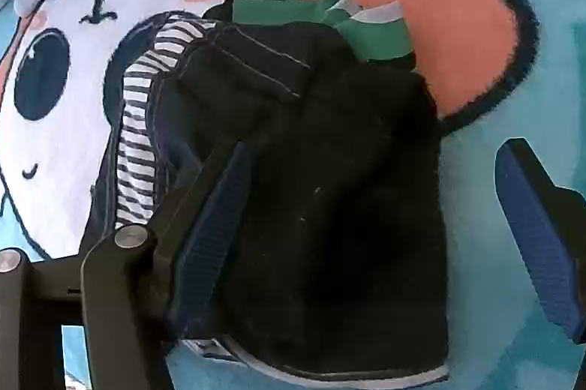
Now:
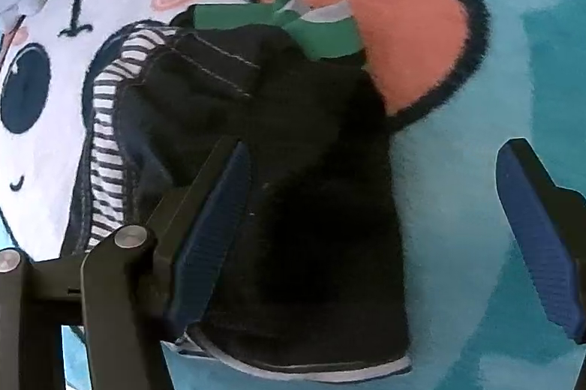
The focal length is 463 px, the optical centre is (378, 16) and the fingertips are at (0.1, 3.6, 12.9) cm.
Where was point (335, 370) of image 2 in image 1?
[373, 378]
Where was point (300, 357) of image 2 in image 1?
[337, 364]
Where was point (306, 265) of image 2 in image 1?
[352, 272]
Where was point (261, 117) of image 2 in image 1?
[309, 119]
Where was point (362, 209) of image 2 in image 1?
[407, 215]
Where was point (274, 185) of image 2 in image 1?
[324, 189]
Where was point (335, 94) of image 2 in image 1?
[388, 97]
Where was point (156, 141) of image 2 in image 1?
[196, 139]
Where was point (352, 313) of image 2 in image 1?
[397, 321]
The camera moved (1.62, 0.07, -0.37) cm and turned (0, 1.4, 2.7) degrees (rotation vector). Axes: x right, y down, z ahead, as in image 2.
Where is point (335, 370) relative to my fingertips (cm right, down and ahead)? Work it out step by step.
Match in image 1: (373, 378)
Lens distortion: too large to triangulate
Estimated depth: about 11.7 cm
Right of the camera: about -1.4 cm
Down from the camera: about 11.4 cm
Offset = (right, down, depth) - fingertips = (-1.4, 11.4, 11.7) - (0.1, 3.6, 12.9) = (-1.5, 7.8, -1.2) cm
Between the fingers? no
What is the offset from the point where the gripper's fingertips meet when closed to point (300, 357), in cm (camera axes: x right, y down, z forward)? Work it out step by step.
Match in image 1: (337, 364)
Lens distortion: too large to triangulate
Estimated depth: about 11.9 cm
Right of the camera: about -2.5 cm
Down from the camera: about 11.1 cm
Offset = (right, down, depth) - fingertips = (-2.5, 11.1, 11.9) - (0.1, 3.6, 12.9) = (-2.6, 7.5, -1.0) cm
Between the fingers? no
